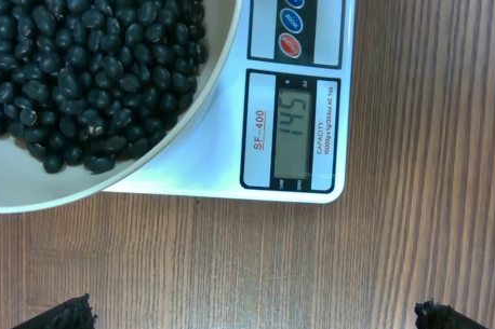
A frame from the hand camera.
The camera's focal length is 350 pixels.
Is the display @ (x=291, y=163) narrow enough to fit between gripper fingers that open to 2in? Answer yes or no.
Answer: Yes
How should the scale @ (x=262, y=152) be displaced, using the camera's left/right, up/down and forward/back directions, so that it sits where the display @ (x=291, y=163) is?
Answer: 0.7in right / 0.2in down / 0.1in forward
